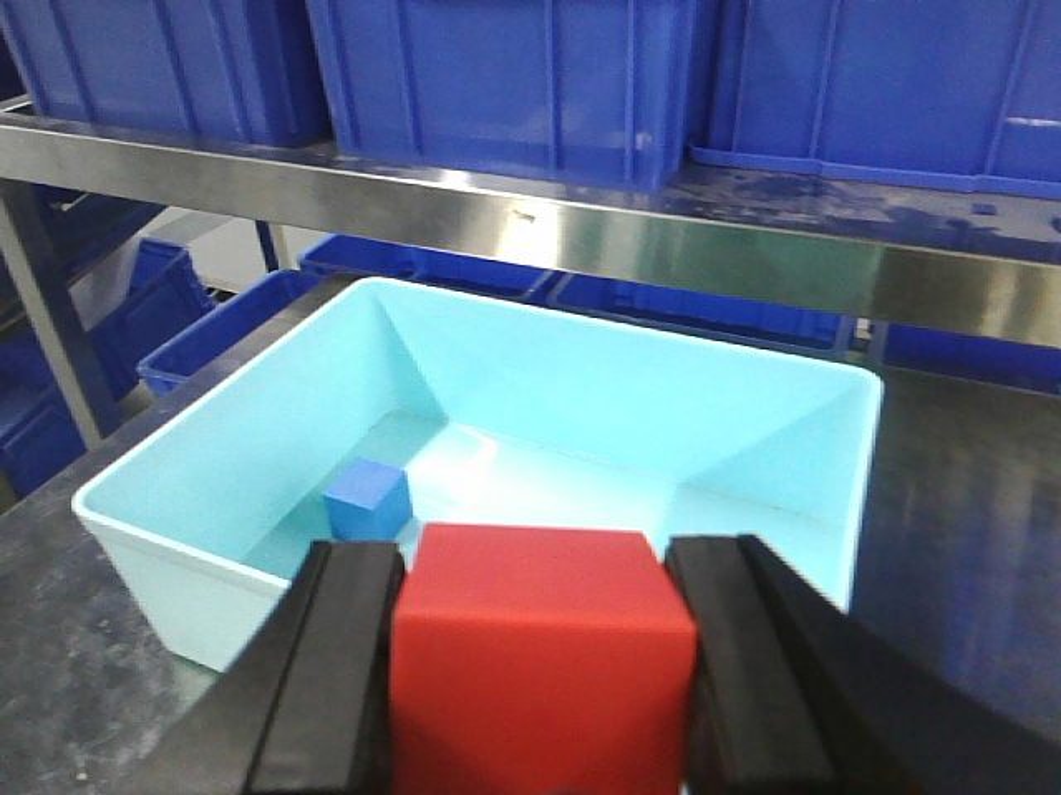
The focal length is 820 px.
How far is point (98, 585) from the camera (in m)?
0.457
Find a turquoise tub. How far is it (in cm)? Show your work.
Position in the image: (151, 499)
Opposite edges: (74, 498), (877, 415)
Size in pixels = √((877 − 74)² + (498 − 415)²) = 807 px
True size ≈ 36.9 cm
Depth = focal length × true size / size in pixels = 820 × 36.9 / 807 = 37.5 cm
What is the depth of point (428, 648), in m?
0.092
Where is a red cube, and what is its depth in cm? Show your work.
Position in the image: (539, 621)
Opposite edges: (390, 659), (695, 659)
Size in pixels = 695 − 390 = 305 px
True size ≈ 3.4 cm
Depth = focal length × true size / size in pixels = 820 × 3.4 / 305 = 9.1 cm
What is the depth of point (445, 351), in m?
0.535
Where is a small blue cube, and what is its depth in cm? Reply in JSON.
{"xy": [367, 499], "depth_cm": 44.9}
